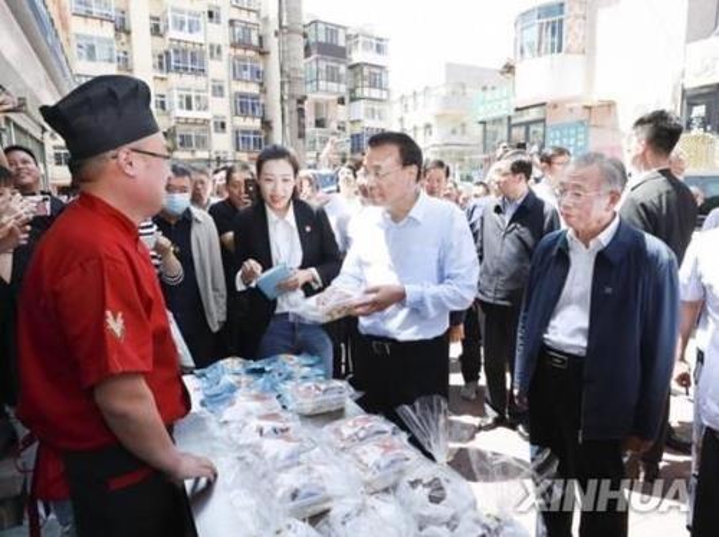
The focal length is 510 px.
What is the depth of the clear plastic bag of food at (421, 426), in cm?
162.1
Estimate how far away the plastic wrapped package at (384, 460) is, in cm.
139.3
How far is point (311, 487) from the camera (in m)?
1.309
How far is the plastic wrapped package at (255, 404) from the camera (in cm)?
176.9
